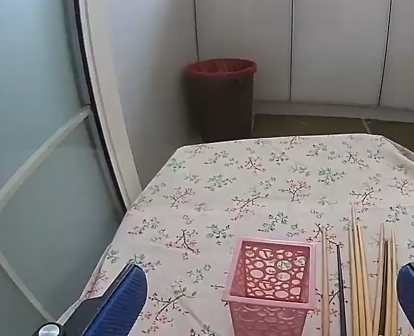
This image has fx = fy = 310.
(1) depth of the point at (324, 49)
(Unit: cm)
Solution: 114.3
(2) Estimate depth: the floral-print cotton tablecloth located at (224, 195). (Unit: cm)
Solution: 52.9
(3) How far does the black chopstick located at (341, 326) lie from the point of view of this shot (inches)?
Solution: 11.4
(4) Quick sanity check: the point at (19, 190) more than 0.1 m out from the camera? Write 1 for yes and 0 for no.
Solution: 1
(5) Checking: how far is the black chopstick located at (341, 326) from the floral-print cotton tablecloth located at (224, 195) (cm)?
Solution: 29.6
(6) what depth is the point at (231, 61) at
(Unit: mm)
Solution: 1220
